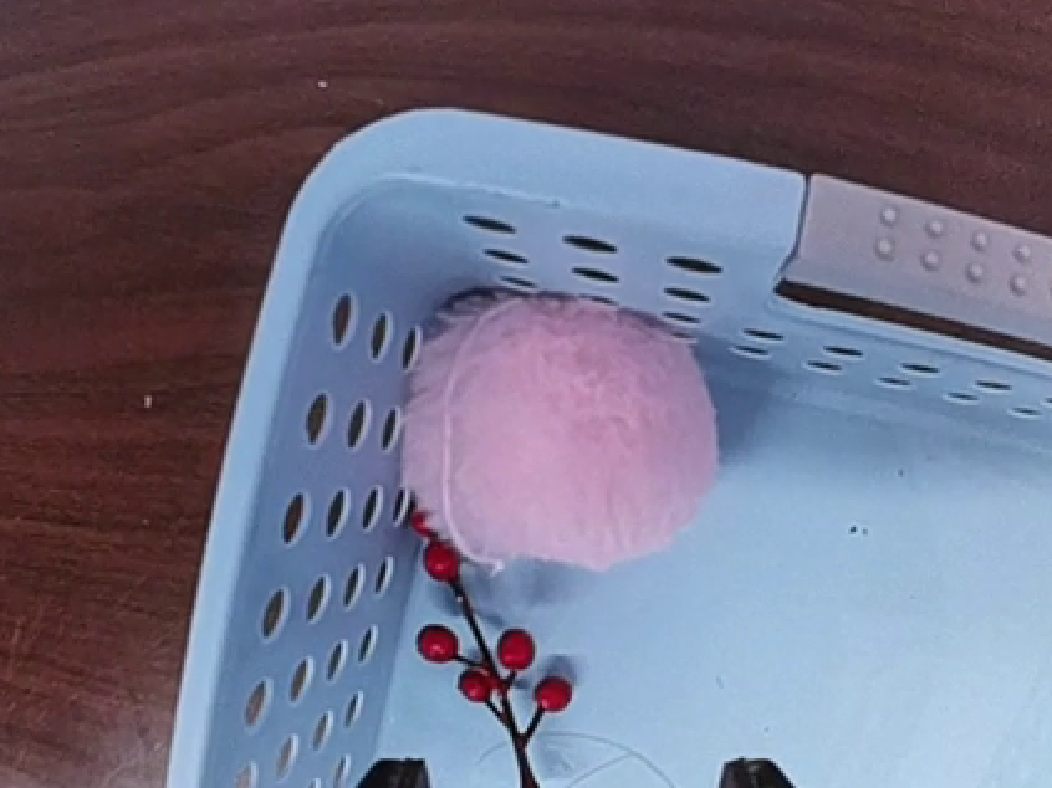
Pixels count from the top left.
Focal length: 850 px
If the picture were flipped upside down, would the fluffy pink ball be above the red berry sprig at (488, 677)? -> no
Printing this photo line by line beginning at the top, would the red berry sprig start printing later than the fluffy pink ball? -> yes
